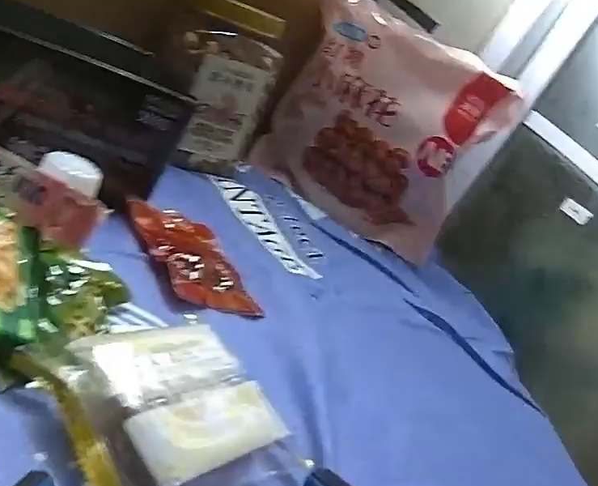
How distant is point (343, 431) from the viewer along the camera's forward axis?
31.1 cm

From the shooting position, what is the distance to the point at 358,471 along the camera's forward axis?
0.29 metres

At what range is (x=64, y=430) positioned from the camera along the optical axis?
0.656 ft

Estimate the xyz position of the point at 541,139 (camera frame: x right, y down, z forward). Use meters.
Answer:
(0.323, -0.143, 0.746)

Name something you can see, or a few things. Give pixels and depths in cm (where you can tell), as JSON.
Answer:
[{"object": "white cap", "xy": [72, 170], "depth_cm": 27.6}, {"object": "black box", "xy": [28, 86], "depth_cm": 28.3}, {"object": "nut jar", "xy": [231, 78], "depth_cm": 50.0}, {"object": "clear-wrapped sandwich cake", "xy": [182, 410]}, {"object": "blue cloth", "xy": [336, 369], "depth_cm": 35.9}, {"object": "red snack packet", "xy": [194, 260], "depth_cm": 35.7}]

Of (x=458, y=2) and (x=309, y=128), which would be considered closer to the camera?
(x=309, y=128)

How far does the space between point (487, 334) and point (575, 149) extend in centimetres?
27.9

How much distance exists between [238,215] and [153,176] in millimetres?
134

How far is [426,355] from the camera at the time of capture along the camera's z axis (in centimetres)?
47.9

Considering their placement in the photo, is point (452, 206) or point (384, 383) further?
point (452, 206)

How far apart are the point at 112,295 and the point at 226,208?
0.22m

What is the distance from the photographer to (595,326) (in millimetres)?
666

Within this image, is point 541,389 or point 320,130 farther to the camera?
point 541,389

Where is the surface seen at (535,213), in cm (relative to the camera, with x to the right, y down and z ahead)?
(30.7, -4.6, 74.1)

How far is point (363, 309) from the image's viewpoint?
46.8cm

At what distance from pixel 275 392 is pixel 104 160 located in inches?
6.48

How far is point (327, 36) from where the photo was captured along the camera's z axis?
604mm

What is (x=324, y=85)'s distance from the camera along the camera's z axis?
0.60 meters
